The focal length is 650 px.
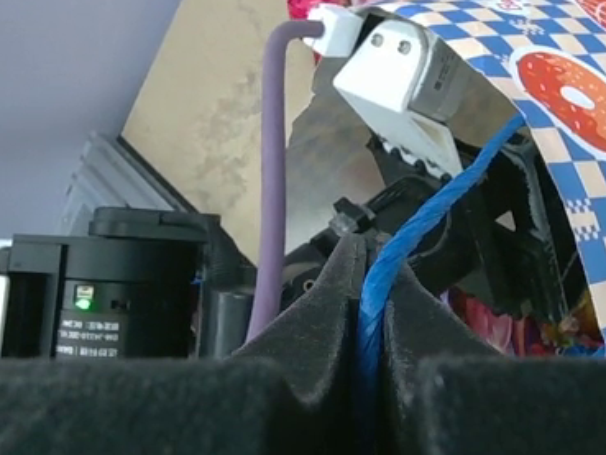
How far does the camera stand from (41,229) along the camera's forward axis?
36.88 inches

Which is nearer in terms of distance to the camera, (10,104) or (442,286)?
(442,286)

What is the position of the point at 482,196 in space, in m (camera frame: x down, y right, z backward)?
(-0.013, 0.077, -0.272)

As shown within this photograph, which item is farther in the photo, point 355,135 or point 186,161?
point 186,161

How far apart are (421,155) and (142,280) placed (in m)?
0.128

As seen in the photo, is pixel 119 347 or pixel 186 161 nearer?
pixel 119 347

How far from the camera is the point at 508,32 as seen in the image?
8.61 inches

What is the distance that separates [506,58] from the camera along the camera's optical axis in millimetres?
207

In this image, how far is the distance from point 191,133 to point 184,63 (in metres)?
0.095

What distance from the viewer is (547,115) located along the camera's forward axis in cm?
19.5

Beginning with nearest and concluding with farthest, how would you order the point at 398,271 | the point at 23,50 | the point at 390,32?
the point at 398,271 < the point at 390,32 < the point at 23,50

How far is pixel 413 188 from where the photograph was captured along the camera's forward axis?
293 mm

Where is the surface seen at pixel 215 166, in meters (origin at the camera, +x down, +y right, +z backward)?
(-0.071, -0.099, -0.760)

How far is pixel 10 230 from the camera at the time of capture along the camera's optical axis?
907 mm

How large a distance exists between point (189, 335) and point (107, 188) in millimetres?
649

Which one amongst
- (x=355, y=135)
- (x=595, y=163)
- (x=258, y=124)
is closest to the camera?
(x=595, y=163)

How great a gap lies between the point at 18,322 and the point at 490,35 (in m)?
0.212

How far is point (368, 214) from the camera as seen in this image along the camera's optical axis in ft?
0.937

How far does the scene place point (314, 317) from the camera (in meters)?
0.095

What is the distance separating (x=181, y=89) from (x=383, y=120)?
58.8cm

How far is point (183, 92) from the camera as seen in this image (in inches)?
31.93

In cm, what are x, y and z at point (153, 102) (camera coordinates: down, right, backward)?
(-16.2, -19.2, -84.8)

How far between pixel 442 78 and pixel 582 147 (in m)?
0.068
